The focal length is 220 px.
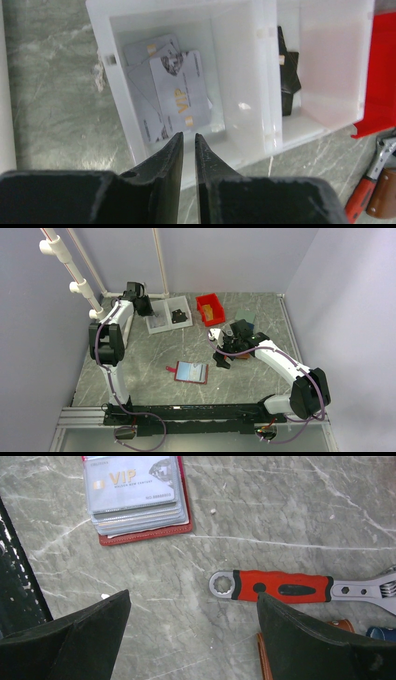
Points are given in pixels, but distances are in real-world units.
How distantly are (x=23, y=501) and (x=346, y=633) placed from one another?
0.318 meters

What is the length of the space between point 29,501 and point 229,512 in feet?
0.738

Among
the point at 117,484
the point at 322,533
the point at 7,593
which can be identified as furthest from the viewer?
the point at 7,593

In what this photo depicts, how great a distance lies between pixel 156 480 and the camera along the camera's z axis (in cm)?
21.6

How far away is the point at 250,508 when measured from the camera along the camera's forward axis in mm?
237

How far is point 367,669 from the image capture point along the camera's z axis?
0.167 feet

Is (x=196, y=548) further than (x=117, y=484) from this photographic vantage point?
Yes

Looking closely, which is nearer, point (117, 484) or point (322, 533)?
point (117, 484)

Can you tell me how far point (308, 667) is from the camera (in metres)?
0.077

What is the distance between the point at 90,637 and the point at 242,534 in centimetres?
18.8

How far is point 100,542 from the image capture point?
0.786 ft

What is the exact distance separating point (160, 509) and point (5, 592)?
0.216m

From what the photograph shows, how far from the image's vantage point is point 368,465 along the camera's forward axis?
0.743ft

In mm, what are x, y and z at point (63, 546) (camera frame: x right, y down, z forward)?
(-156, -25, 251)

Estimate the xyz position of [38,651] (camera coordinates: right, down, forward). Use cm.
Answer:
(-4.9, 2.6, 6.7)

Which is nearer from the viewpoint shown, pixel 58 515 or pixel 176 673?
pixel 58 515

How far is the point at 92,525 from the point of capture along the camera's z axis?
246 millimetres

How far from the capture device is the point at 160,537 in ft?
0.805

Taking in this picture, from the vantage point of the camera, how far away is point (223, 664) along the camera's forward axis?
0.873ft

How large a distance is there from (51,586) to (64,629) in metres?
0.217

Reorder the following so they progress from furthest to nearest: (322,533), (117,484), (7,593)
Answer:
(7,593) > (322,533) > (117,484)

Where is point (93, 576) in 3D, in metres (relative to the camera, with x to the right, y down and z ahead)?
(-0.123, 0.010, 0.255)

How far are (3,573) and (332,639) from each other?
334 mm
